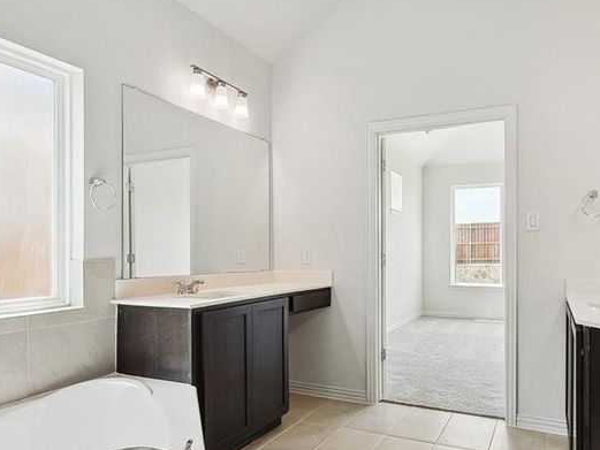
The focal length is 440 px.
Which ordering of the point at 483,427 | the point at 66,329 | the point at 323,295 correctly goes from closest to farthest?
the point at 66,329, the point at 483,427, the point at 323,295

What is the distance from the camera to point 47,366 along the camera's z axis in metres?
2.00

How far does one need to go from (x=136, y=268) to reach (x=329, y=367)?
1.61m

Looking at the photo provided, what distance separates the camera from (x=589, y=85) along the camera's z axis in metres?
2.51

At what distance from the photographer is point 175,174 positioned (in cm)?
283

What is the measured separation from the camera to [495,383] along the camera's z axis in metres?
3.38

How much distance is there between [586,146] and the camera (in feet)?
8.17

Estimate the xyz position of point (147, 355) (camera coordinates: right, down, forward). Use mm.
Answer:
(-737, 651, 2208)

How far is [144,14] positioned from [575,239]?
9.23 feet

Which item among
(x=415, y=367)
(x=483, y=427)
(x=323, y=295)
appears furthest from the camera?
(x=415, y=367)

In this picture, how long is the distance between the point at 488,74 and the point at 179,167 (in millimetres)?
2069

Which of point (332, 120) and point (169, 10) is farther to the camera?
point (332, 120)

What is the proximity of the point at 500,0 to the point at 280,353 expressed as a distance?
2.66 metres

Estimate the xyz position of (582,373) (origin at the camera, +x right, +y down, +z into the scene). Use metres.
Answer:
(1.11, 0.58, 1.59)

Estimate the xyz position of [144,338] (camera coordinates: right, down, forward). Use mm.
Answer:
(-758, 574, 2226)

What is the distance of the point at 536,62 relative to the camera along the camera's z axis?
8.79ft

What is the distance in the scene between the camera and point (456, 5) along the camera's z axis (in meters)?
2.98

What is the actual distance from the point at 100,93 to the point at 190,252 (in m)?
1.02

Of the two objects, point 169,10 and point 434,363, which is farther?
point 434,363

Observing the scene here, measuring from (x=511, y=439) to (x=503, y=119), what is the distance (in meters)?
1.97

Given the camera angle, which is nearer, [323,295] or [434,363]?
[323,295]

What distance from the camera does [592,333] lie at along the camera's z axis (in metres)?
1.49

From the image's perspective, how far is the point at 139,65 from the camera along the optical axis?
103 inches
